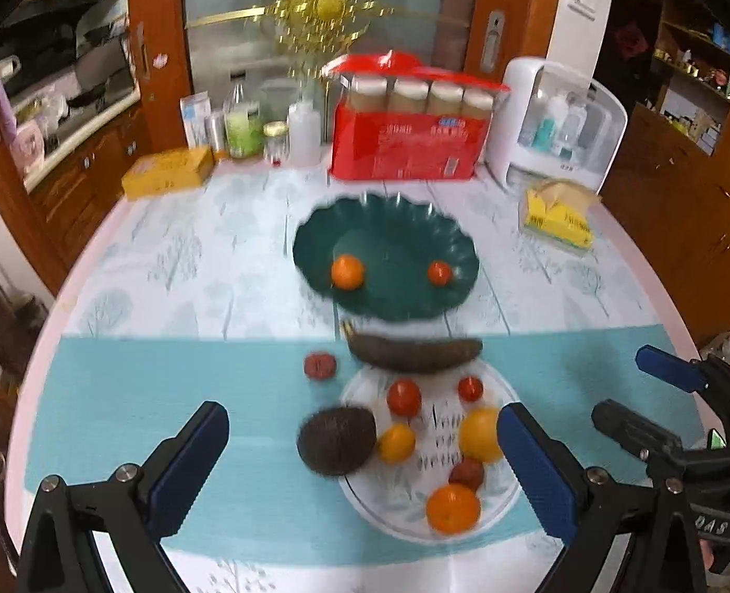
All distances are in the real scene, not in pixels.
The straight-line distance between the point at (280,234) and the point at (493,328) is 314 mm.
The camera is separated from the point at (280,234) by 445 mm.
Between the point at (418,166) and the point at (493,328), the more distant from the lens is the point at (418,166).
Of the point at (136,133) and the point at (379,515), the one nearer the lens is the point at (379,515).
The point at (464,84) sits 444 mm from the camera.
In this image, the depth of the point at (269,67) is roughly 538 mm.
